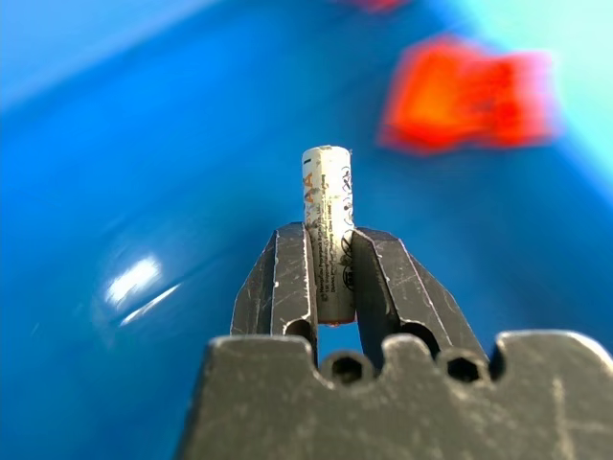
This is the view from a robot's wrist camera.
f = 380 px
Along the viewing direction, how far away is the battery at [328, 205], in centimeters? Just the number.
10.1
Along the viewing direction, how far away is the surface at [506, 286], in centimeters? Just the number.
12.3
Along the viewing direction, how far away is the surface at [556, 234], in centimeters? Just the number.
12.7
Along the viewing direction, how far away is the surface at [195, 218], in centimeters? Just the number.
12.8
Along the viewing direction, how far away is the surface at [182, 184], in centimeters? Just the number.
13.2
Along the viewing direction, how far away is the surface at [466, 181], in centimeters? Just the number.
13.0
